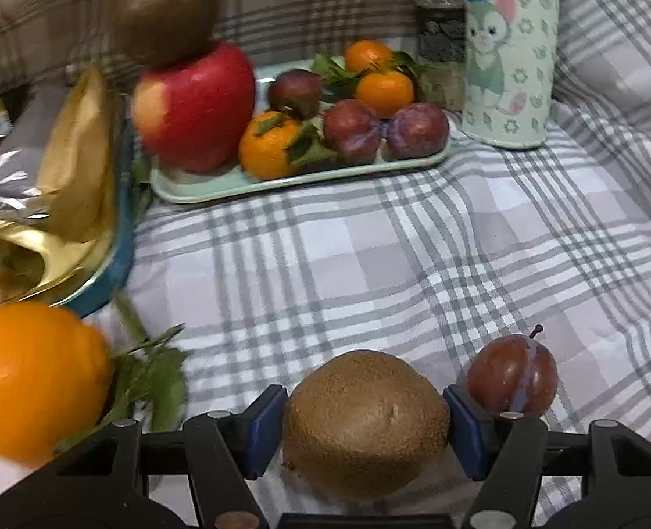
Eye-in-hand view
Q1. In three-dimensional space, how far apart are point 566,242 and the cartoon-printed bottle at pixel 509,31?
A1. About 13.4 cm.

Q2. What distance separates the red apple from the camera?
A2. Close to 21.2 cm.

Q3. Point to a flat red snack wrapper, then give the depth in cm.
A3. This photo doesn't show any flat red snack wrapper.

